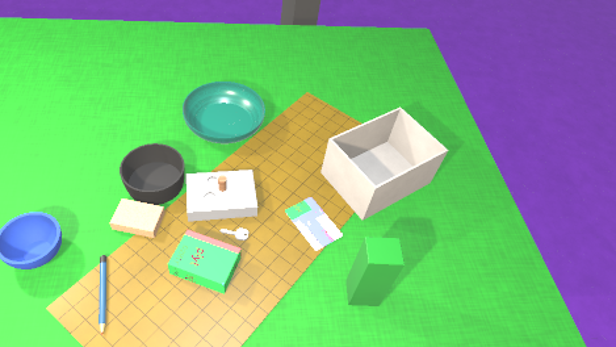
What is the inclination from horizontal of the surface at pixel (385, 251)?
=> 0°.
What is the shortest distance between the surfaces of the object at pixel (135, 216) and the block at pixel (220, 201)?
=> 3.5cm.
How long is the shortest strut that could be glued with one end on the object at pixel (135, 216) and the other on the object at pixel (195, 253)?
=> 4.8cm.
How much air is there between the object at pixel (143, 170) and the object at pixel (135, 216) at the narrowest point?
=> 0.7cm.
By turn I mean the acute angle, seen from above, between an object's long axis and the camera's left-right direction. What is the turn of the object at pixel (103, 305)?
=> 75°.
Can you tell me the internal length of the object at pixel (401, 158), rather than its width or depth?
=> 14.8cm.
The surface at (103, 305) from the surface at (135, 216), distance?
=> 13.7cm.
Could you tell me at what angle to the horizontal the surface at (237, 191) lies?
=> 0°.
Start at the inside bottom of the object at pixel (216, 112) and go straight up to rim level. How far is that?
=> 3.3cm.
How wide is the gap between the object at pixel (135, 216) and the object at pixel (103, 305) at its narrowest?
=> 4.5cm.
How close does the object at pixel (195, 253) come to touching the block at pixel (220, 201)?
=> 3.3cm.
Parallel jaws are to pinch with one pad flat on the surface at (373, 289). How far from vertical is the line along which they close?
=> 90°.
